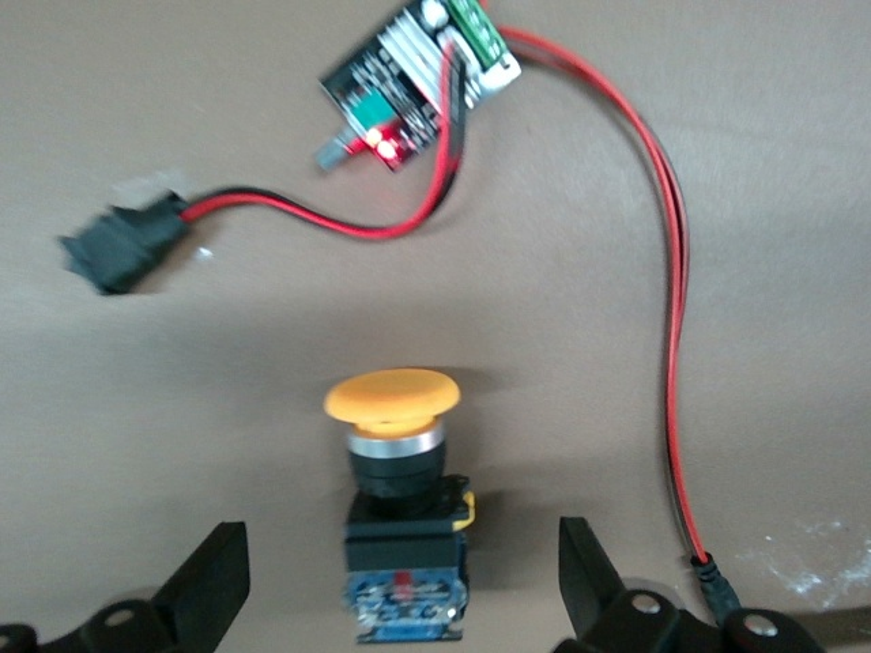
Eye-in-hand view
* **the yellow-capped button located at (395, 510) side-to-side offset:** 0.3 cm left.
